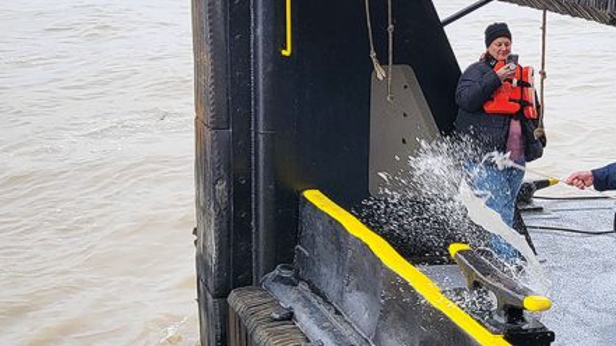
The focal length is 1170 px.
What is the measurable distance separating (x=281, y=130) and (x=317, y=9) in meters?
0.49

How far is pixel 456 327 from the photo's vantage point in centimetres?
336

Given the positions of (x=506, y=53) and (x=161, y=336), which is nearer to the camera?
(x=506, y=53)

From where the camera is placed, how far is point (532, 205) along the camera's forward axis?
6.00 meters

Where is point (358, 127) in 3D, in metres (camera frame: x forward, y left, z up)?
(4.83, -0.21, 0.19)

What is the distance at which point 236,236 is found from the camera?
4883 mm

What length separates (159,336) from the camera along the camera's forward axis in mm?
6714

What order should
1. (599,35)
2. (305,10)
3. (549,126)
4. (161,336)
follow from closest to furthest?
1. (305,10)
2. (161,336)
3. (549,126)
4. (599,35)

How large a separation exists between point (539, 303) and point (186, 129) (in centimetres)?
922

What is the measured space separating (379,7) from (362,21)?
0.35 ft

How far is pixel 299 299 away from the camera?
15.2ft

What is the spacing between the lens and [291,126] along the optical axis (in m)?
4.68

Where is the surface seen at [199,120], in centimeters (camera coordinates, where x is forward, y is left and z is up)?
(490, 44, 21)

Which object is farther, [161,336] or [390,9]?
[161,336]

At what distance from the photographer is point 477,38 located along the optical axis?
60.7ft

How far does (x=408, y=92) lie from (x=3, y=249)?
4158mm

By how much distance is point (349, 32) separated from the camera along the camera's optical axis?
4.72 meters

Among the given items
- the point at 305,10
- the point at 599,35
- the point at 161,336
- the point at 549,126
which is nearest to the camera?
the point at 305,10

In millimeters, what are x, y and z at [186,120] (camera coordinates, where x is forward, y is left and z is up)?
(12648, 1263, 547)

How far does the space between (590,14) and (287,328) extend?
2.58 metres

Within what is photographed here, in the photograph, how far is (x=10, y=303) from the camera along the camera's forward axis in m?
7.23

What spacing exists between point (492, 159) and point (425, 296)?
1870 millimetres

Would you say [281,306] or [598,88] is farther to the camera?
[598,88]
